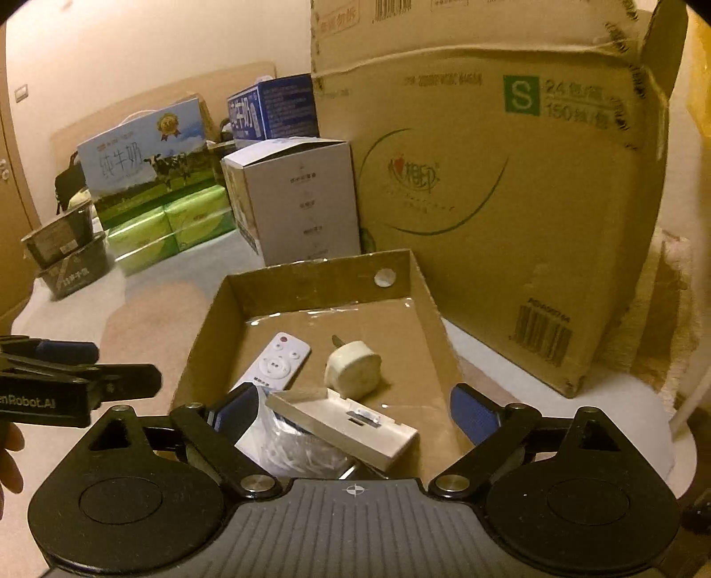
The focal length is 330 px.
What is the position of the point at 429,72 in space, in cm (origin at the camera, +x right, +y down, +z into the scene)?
(6.2, -19.6, 22.1)

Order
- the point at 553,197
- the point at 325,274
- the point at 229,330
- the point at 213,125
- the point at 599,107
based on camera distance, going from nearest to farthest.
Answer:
the point at 599,107, the point at 553,197, the point at 229,330, the point at 325,274, the point at 213,125

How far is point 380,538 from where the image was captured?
4.4cm

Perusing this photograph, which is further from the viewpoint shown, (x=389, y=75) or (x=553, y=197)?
(x=389, y=75)

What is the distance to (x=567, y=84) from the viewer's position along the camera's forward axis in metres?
0.139

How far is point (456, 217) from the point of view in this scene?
0.280m

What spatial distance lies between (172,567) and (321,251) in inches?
15.69

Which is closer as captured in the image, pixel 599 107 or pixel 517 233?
pixel 599 107

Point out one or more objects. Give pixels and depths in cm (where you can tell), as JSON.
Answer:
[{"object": "dock", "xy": [351, 422], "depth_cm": 19.3}, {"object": "tray", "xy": [424, 311]}]

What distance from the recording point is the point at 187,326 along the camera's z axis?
40.6cm

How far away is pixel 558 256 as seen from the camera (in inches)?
8.22

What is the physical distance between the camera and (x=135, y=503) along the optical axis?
0.043 meters

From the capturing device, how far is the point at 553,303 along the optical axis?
229mm

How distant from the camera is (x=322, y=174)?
365 millimetres

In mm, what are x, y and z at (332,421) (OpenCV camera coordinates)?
(-13, 67, 188)

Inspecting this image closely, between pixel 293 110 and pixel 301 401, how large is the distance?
0.419m

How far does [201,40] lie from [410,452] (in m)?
2.031

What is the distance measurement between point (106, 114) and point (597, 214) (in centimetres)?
191.4
